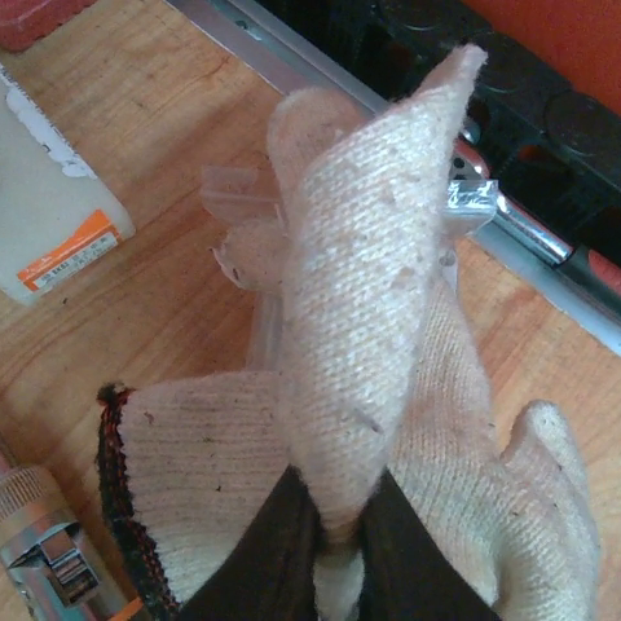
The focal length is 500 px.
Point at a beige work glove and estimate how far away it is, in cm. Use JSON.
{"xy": [378, 387], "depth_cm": 8.1}
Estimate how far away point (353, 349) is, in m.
0.081
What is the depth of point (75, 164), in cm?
17.6
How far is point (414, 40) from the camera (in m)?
0.223
